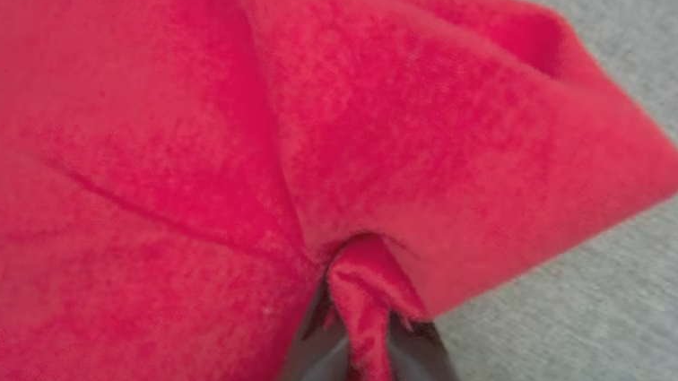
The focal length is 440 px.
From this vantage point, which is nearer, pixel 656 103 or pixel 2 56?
pixel 656 103

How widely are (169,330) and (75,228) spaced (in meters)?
0.04

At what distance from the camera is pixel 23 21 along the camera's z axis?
13.8cm

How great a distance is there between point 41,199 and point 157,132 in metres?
0.04

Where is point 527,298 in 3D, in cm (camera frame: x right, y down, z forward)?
(4.7, 2.7, 10.7)

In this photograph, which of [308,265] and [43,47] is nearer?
[308,265]

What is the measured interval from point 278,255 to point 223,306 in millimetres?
19

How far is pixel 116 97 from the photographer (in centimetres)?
13.0

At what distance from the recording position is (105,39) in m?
0.13

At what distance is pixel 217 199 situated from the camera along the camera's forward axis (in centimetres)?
12.1

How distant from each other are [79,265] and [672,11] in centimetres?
16.7

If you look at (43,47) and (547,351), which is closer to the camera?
(547,351)

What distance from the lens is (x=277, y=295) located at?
0.377 ft

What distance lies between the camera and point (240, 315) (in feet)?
0.37

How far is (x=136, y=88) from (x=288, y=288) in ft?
0.24

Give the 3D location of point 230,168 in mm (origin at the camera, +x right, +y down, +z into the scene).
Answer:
(-29, -6, 120)

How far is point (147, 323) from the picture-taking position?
0.11 metres

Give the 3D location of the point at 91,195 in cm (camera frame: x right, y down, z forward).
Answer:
(-7.0, 0.2, 12.6)

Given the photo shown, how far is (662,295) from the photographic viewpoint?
101mm

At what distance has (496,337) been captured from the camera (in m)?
0.11

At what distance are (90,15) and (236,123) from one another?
0.06 metres
